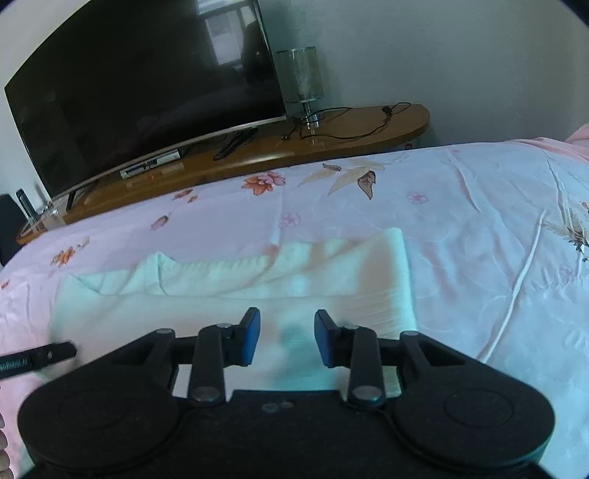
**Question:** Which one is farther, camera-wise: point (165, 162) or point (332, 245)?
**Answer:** point (165, 162)

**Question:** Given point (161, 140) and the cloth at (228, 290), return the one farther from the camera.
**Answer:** point (161, 140)

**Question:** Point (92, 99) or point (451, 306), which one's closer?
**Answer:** point (451, 306)

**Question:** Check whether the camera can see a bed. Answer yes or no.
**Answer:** yes

